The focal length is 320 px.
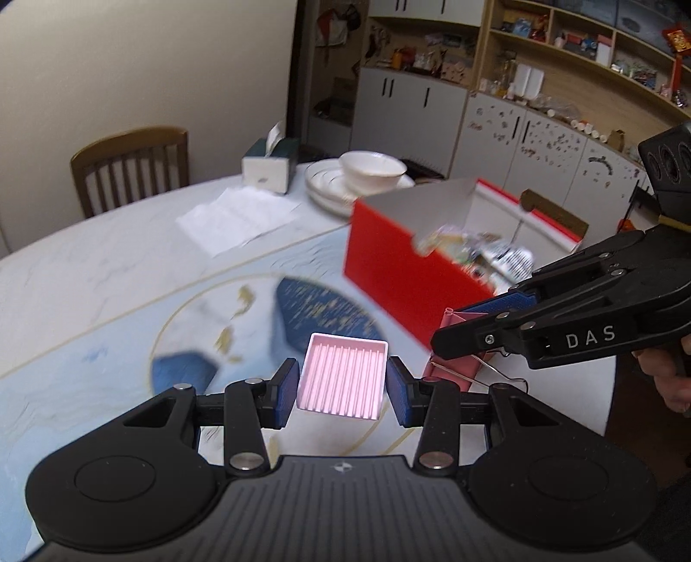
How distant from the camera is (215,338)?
316 mm

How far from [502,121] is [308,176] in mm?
1721

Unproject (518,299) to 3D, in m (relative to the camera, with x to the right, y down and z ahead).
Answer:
(0.105, 0.007, 0.174)

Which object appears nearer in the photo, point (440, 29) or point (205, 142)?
point (205, 142)

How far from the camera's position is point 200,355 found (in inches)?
11.63

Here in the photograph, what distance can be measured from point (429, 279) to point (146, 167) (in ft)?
3.729

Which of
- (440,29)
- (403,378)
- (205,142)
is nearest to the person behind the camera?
(403,378)

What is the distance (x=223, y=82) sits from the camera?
3.312 ft

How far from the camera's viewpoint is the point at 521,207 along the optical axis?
1.463ft

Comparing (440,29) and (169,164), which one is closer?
(169,164)

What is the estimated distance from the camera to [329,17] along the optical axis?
86.74 inches

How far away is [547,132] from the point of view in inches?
56.57

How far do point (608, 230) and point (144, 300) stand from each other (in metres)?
2.050

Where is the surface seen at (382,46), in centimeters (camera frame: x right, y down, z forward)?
(33.6, -203.1, 216.2)

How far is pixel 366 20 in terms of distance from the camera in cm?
212.9

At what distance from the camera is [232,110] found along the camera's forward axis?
1112mm

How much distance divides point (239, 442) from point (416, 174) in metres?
2.278

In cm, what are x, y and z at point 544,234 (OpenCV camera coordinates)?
(31.3, -8.4, 42.7)

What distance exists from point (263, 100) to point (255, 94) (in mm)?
52

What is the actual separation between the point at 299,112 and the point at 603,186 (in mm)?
2750

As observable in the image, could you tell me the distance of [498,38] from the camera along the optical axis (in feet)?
4.796

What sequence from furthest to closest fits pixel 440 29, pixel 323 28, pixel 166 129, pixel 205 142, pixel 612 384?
pixel 323 28 > pixel 440 29 > pixel 205 142 > pixel 166 129 > pixel 612 384

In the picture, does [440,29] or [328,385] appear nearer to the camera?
[328,385]
